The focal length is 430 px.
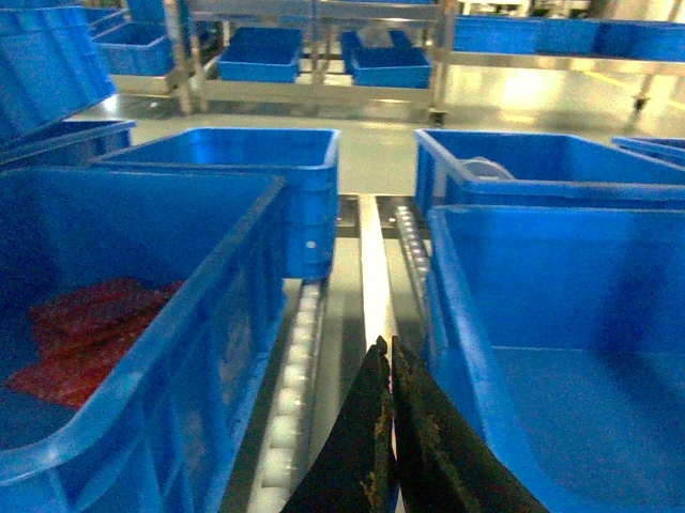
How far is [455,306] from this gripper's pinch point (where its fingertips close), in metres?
0.155

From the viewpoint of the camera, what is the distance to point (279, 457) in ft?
1.145

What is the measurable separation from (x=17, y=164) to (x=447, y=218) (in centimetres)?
60.1

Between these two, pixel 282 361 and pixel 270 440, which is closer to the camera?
pixel 270 440

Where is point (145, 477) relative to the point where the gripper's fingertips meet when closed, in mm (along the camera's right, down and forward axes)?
(-101, 71, 88)

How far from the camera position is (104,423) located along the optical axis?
149 mm

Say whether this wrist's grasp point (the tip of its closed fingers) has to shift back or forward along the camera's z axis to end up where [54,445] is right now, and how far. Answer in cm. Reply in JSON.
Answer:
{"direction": "forward", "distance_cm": 3.7}

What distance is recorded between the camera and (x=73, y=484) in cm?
14.5

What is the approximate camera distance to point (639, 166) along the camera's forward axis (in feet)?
2.348

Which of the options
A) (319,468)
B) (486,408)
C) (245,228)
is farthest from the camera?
(245,228)

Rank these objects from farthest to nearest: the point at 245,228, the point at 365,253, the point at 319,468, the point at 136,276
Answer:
1. the point at 365,253
2. the point at 136,276
3. the point at 245,228
4. the point at 319,468

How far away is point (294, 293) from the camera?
0.621m

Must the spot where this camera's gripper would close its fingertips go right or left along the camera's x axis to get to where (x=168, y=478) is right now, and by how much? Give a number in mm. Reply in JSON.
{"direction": "left", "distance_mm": 101}

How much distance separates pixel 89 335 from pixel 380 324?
0.308 m

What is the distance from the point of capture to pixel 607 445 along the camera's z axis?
370 mm

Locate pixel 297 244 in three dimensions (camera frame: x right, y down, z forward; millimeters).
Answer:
(-77, -29, 588)

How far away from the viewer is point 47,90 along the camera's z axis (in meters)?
0.705

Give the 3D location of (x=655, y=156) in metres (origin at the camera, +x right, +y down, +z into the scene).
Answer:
(0.577, -0.209, 0.818)

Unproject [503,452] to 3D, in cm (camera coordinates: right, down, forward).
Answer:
(5.3, 6.6, 15.1)

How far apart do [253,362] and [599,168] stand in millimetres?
755

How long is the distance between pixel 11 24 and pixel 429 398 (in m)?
0.877

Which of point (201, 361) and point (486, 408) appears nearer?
point (486, 408)

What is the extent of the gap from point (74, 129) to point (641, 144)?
1157mm

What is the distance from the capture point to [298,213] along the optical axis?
569 mm

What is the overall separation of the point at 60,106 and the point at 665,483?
3.127 feet

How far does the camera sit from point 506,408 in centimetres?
17.1

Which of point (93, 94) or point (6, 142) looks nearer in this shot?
point (6, 142)
